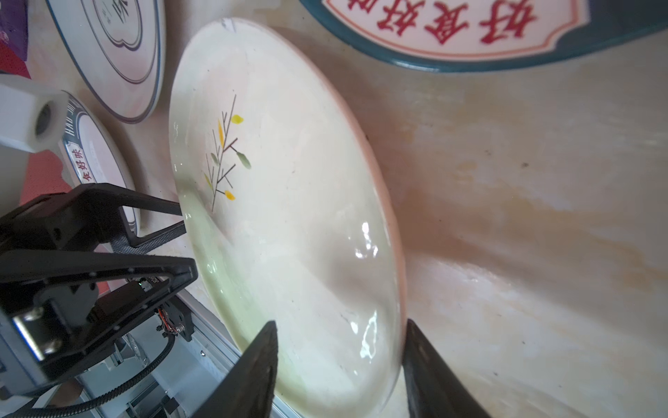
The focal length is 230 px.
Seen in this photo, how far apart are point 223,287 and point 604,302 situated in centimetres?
22.8

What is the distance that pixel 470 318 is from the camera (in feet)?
0.38

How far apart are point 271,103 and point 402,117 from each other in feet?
0.19

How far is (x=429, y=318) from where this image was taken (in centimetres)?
12.6

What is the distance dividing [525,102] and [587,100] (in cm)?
1.5

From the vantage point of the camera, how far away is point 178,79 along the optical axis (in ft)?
0.43

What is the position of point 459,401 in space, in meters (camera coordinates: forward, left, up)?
(0.060, -0.032, -0.048)

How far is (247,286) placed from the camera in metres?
0.18

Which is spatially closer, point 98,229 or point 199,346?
point 98,229

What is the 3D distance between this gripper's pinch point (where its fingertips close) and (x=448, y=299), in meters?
0.06

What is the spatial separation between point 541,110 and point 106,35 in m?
0.30

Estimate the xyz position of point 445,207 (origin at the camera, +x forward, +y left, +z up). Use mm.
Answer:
(103, -49, -2)

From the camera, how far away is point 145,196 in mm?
178

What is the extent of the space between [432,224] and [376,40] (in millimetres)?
74

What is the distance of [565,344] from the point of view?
0.10m

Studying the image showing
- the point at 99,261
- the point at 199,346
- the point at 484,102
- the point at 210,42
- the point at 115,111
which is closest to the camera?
the point at 484,102

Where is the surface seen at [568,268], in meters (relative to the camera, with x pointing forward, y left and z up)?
(0.087, -0.087, -0.023)

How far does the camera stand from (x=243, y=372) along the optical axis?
0.228ft

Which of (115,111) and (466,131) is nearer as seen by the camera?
(466,131)

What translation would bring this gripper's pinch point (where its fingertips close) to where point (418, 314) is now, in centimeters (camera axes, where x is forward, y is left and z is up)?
(3.4, -4.6, -0.7)

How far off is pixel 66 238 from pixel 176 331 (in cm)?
26.8

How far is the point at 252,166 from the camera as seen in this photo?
0.13 meters

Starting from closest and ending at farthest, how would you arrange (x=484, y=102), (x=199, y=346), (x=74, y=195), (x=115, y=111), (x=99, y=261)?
(x=484, y=102) → (x=99, y=261) → (x=74, y=195) → (x=115, y=111) → (x=199, y=346)

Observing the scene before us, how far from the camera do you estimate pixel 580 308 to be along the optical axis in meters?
0.09

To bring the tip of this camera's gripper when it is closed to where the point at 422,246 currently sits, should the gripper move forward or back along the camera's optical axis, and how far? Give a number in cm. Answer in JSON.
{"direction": "forward", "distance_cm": 1.9}

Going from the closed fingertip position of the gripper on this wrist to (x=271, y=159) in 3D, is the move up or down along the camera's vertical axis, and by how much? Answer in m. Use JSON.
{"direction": "up", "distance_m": 0.071}
